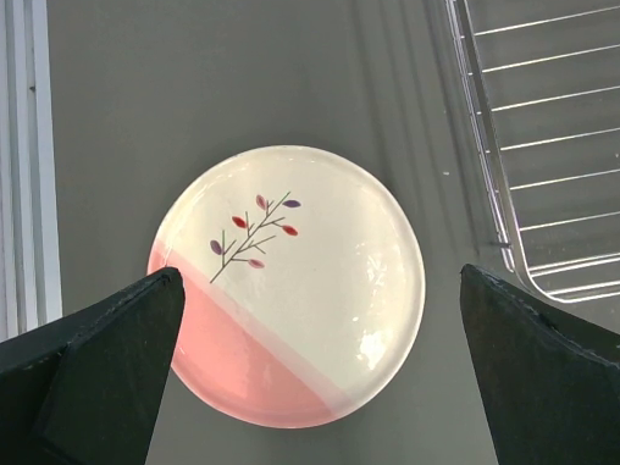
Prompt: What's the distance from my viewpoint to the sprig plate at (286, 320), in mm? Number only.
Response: 364

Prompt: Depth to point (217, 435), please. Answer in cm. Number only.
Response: 36.9

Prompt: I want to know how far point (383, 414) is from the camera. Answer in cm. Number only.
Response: 35.9

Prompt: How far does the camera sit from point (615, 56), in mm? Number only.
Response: 361

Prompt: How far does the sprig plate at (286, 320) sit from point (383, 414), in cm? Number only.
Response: 10.1

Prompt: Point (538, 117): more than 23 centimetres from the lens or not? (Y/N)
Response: Y

